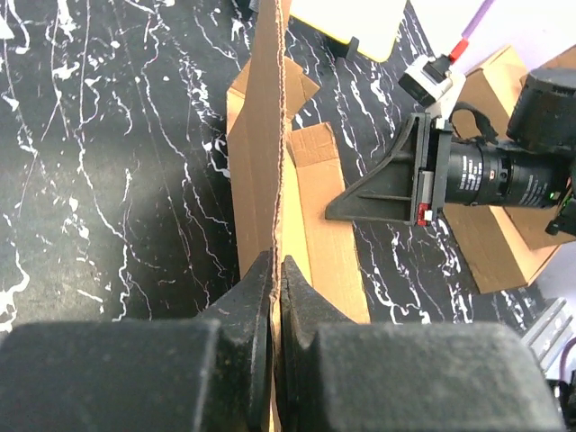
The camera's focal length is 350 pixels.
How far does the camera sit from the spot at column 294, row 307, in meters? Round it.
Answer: I'd estimate 0.09 meters.
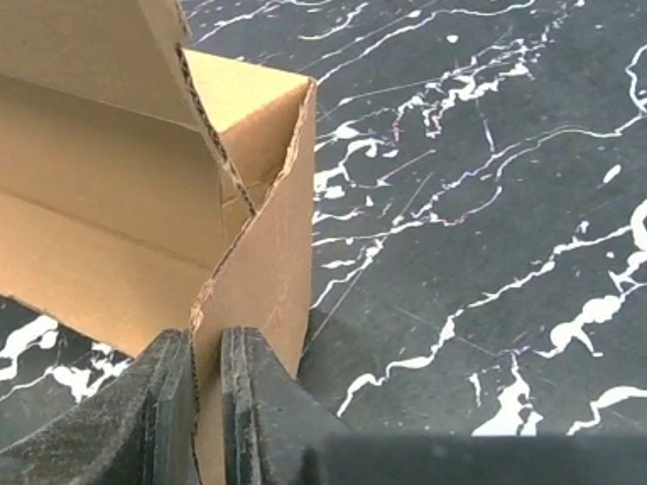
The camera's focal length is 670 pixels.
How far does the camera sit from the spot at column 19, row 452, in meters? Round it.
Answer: I'd estimate 0.07 meters.
